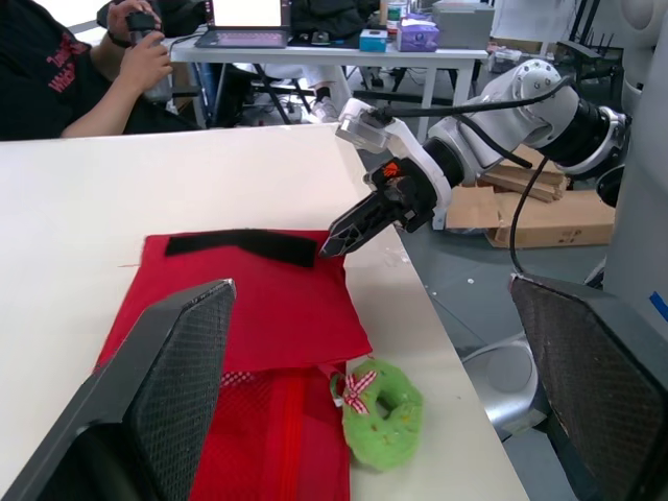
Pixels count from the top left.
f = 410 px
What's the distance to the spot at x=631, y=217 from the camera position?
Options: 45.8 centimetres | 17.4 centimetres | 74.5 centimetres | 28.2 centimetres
28.2 centimetres

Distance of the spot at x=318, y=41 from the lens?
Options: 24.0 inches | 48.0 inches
48.0 inches

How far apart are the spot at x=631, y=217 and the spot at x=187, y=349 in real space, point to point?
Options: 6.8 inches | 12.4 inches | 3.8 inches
12.4 inches

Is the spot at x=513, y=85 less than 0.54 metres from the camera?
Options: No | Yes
Yes

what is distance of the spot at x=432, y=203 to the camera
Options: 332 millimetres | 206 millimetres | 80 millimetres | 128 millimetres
332 millimetres

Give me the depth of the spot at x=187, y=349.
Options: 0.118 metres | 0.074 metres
0.074 metres

